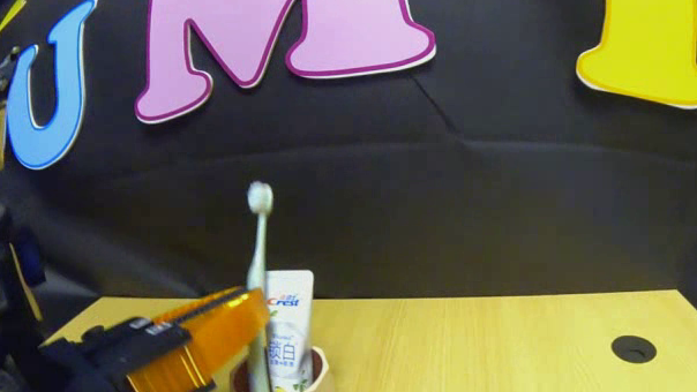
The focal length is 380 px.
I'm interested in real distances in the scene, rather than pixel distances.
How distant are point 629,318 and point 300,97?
0.47 meters

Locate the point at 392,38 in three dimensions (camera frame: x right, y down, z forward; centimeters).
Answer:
(3.4, -18.6, 34.7)

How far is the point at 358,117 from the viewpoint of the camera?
0.39 m

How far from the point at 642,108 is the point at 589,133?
76 millimetres

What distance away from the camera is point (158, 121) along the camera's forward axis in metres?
0.43

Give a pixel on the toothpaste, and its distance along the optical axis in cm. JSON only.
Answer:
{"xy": [290, 330], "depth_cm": 25.1}

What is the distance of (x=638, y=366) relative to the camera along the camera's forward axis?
230 mm

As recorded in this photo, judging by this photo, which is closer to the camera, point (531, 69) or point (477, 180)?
point (531, 69)

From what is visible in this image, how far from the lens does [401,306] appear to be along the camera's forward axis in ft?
1.46

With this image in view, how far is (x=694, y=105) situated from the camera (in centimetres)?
27.6

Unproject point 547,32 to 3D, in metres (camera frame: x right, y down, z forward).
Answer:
(0.183, -0.206, 0.308)

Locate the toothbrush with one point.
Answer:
(263,233)

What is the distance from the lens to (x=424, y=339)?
0.36 metres

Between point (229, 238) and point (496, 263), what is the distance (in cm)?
35.9

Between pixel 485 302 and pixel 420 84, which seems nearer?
pixel 420 84

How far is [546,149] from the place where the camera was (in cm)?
35.2

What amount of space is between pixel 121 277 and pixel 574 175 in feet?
2.50

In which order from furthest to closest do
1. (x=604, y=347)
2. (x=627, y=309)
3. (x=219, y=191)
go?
(x=219, y=191) → (x=627, y=309) → (x=604, y=347)

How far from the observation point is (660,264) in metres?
0.35
